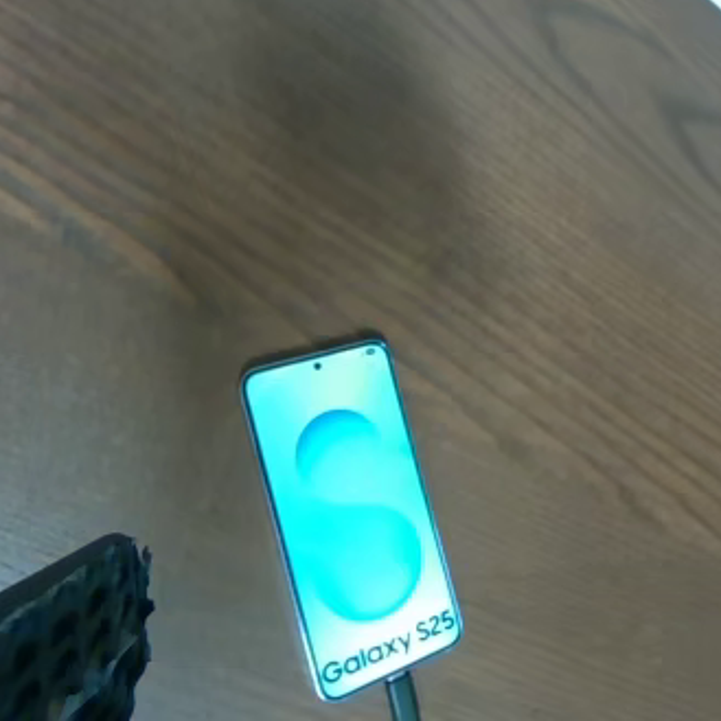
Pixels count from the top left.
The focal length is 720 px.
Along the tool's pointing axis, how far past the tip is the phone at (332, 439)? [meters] 0.19m
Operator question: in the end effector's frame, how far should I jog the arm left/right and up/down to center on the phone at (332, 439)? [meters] left 0.06m / down 0.11m
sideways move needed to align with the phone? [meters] left 0.06m
